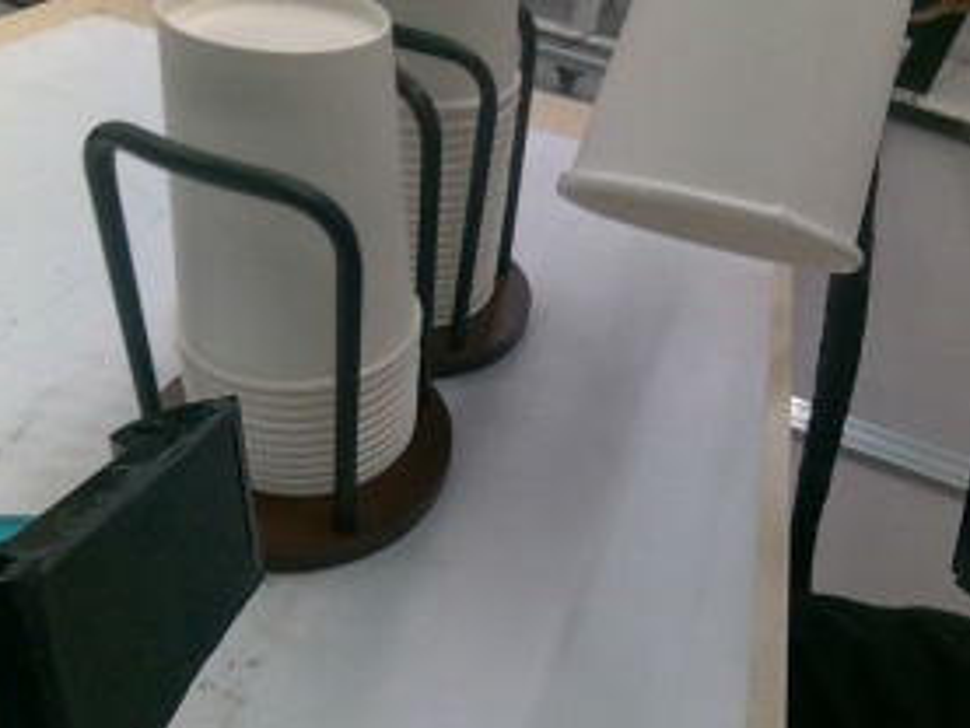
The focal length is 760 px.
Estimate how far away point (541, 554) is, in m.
0.262
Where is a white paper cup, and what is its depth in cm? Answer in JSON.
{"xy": [733, 166], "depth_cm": 14.9}
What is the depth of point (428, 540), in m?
0.258
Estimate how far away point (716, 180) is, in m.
0.149
